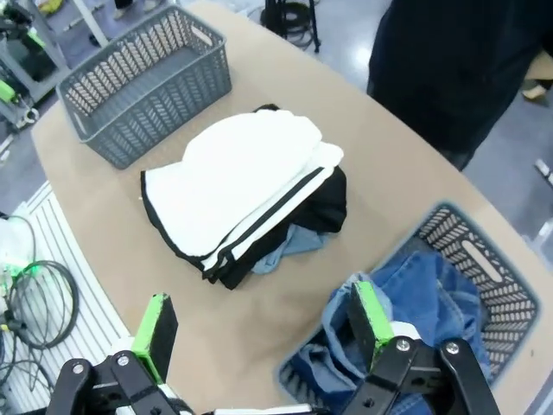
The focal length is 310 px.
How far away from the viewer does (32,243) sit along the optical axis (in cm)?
65.2

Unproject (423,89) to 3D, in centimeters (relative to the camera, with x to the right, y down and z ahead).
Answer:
(30.2, -25.6, 55.9)

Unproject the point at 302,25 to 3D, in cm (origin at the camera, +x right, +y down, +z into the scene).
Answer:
(17.7, -124.8, 181.1)

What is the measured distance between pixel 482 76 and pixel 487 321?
41.7 centimetres

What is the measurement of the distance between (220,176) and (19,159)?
7.171 feet

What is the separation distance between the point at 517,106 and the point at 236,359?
2200 mm

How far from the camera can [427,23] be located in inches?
17.39

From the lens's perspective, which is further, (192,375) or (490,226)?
(490,226)

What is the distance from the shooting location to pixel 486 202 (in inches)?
18.48

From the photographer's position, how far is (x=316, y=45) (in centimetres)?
166.0

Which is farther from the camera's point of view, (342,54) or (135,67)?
(342,54)

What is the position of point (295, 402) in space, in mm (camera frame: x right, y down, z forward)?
(21, 199, 293)

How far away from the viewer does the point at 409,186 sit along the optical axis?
0.493 metres

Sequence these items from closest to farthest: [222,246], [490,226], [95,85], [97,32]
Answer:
1. [222,246]
2. [490,226]
3. [95,85]
4. [97,32]

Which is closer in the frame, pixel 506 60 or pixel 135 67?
pixel 506 60

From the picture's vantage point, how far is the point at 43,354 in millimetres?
570

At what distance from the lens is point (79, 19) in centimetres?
226.5

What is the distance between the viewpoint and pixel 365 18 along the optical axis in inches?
72.87

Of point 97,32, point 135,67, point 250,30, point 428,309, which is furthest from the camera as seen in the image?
point 97,32

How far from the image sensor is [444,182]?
1.607 feet

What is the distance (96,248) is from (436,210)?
21.51 inches

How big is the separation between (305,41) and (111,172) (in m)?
1.660

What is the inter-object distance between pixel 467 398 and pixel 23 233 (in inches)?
36.47
